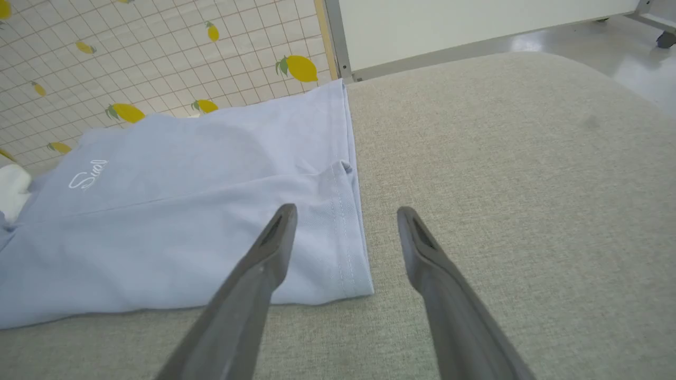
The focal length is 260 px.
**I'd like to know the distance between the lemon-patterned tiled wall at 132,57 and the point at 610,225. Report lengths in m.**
~1.030 meters

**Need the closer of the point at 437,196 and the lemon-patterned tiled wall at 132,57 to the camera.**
The point at 437,196

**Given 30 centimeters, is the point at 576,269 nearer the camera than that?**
Yes

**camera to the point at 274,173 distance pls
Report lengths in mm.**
~241 millimeters

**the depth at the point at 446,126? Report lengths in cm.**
~24.5 centimeters

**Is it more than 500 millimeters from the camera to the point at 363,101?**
No

